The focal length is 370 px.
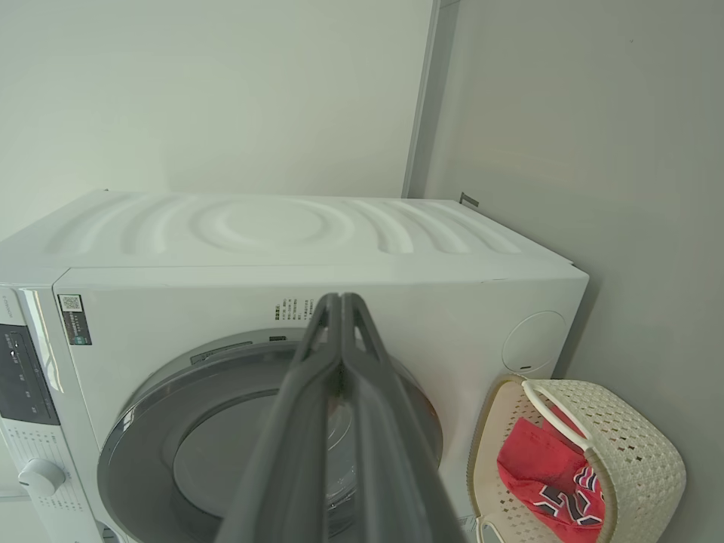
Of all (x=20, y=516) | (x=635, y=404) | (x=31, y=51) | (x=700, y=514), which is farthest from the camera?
(x=20, y=516)

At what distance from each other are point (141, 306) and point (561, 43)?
0.768m

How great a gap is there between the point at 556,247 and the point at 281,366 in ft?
1.644

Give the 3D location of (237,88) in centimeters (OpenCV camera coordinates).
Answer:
(-29.9, -43.8, 89.0)

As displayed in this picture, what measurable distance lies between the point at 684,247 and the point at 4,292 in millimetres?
766

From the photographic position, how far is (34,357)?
390mm

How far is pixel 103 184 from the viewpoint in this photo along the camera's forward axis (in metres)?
0.867

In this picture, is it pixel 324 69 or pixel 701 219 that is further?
pixel 324 69

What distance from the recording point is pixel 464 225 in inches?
29.14

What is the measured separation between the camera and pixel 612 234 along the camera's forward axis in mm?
549

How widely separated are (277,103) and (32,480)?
2.921 ft

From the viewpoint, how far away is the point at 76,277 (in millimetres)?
380

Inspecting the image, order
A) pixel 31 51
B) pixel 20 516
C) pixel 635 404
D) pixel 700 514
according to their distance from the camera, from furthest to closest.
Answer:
pixel 20 516, pixel 31 51, pixel 635 404, pixel 700 514

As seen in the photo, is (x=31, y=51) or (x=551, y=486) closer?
(x=551, y=486)

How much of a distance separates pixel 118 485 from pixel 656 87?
2.782ft

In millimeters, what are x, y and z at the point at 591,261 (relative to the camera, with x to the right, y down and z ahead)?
(339, -14, 579)

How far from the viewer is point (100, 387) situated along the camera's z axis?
41.5cm

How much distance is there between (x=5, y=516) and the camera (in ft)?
3.131

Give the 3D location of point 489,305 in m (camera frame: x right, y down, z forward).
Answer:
(0.165, 0.045, 0.501)

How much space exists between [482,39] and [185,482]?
108.3 cm

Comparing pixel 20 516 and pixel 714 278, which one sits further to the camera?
pixel 20 516

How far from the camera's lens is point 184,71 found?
83.6 cm

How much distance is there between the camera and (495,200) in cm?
82.5
